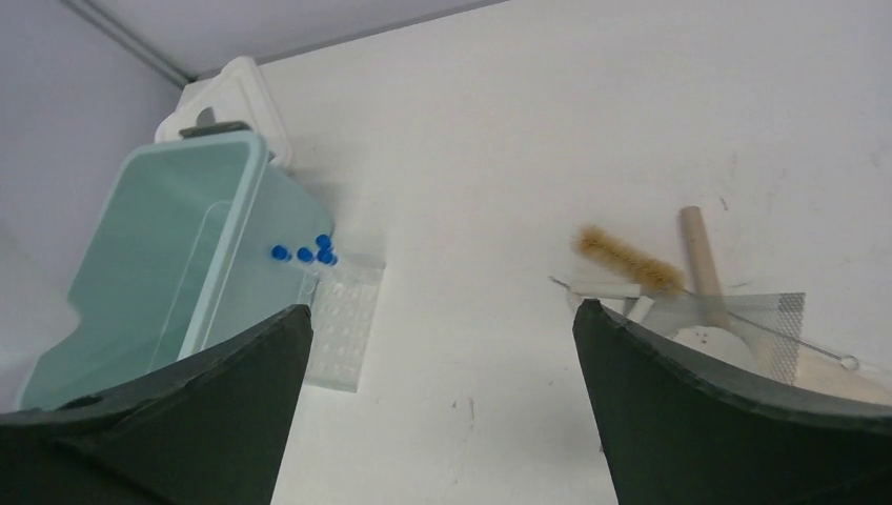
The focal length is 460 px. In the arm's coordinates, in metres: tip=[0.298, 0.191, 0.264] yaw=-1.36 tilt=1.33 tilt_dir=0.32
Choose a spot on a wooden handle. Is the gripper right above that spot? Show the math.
Wooden handle: pixel (707, 283)
Going straight down, the gripper lands at: (577, 397)
Offset right in the picture: about 0.105 m
Offset up in the picture: about 0.072 m
Picture right, in the arm's axes = (cos(yaw), sin(yaw)) = (cos(-1.36), sin(-1.36)) = (0.209, -0.978)
Picture up, in the arm's axes = (-sin(yaw), cos(yaw)) = (0.978, 0.209)
Move = offset right * picture right + offset up * picture up = 0.105 * (0.209, -0.978) + 0.072 * (0.978, 0.209) = (0.092, -0.088) m
Goal = tip + move = (0.298, 0.191) + (0.092, -0.088) = (0.390, 0.103) m
Distance to move = sqrt(0.092^2 + (-0.088)^2) = 0.127 m
Lined up (within 0.02 m)? 0.127 >= 0.02, so no
